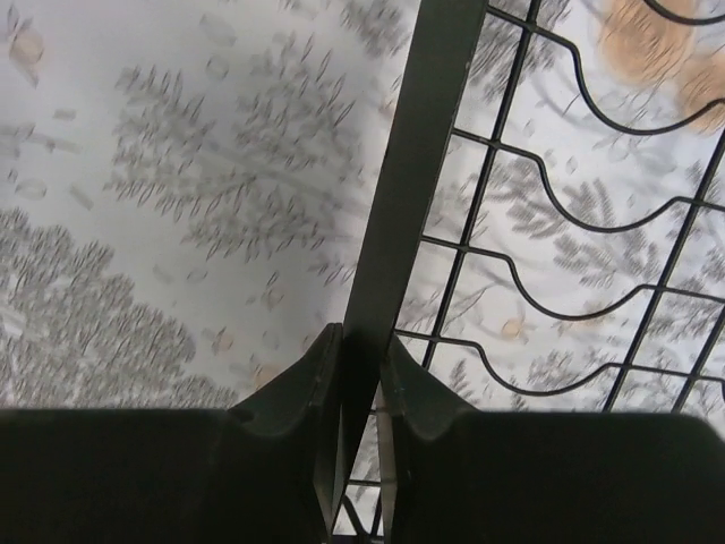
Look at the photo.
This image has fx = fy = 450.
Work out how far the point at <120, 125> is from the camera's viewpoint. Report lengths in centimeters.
14.5 cm
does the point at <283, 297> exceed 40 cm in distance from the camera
no
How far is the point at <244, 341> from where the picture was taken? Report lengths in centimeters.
17.9 cm
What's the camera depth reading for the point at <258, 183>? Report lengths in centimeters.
15.9 cm
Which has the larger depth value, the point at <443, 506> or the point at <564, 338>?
the point at <564, 338>
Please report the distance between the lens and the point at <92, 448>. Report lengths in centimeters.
3.2 cm
